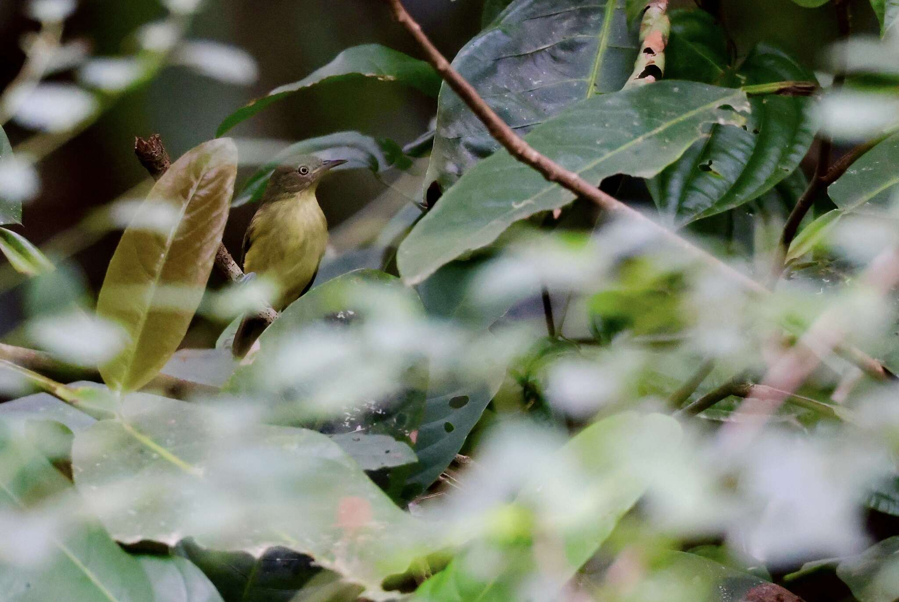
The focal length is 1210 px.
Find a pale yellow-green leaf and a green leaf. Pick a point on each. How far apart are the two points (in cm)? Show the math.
Pale yellow-green leaf: at (167, 262), depth: about 67.2 cm
Green leaf: at (575, 149), depth: about 68.0 cm
Difference in the image plane: about 23.7 cm
Depth difference = 68.0 - 67.2 = 0.8 cm
Distance = sqrt(difference in the image plane^2 + depth difference^2) = sqrt(23.7^2 + 0.8^2) = 23.7 cm
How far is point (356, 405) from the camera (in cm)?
69.3
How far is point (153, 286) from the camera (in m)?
0.675
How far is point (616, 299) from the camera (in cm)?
61.3
